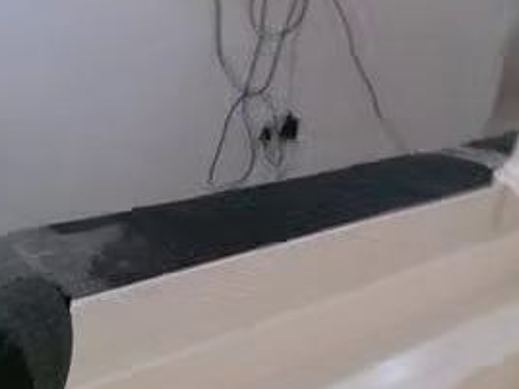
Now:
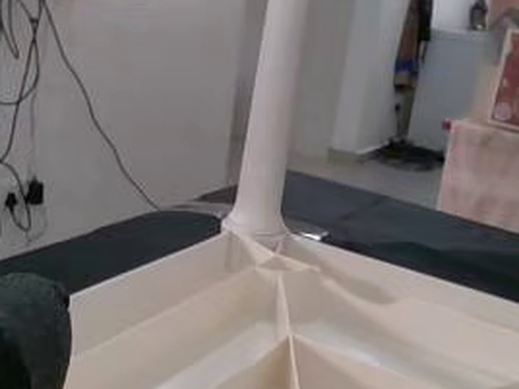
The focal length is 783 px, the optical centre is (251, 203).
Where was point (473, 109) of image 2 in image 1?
out of view
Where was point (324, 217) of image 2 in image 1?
out of view
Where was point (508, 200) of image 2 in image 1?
out of view
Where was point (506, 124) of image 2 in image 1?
out of view
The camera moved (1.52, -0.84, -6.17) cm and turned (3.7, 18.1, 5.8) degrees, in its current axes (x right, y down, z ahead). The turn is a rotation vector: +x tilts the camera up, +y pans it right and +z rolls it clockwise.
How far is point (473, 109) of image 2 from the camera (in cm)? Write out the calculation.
Match in image 1: out of view, so can't triangulate
Estimated depth ≈ 145.8 cm
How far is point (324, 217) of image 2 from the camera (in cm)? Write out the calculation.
Match in image 1: out of view, so can't triangulate
Estimated depth ≈ 76.3 cm
